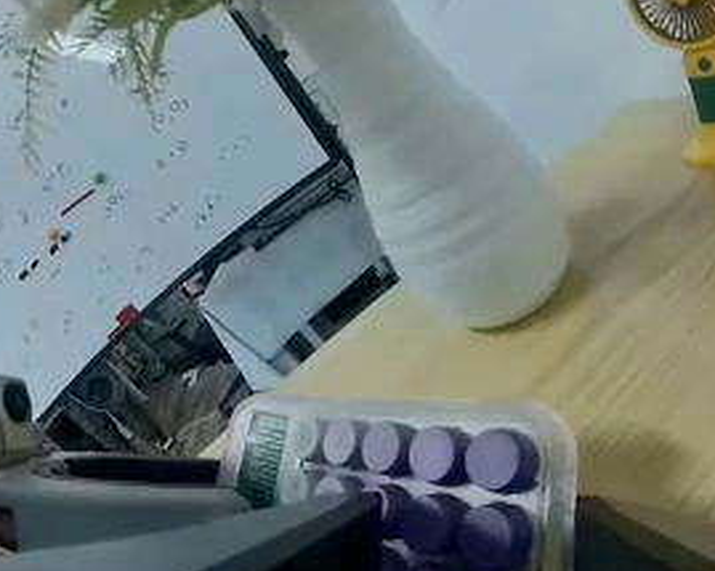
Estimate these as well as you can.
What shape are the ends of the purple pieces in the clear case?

Round

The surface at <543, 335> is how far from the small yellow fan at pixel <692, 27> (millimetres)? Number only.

207

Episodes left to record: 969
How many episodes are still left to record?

969 episodes

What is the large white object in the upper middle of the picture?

A vase

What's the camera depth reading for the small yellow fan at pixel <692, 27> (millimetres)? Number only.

157

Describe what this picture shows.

A tilted view of a light wooden table with a white vase of greenery, a clear case of purple cylinders and part of a yellow object, with a whiteboard and a cluttered room behind, and parts of a gripper at the bottom edge.

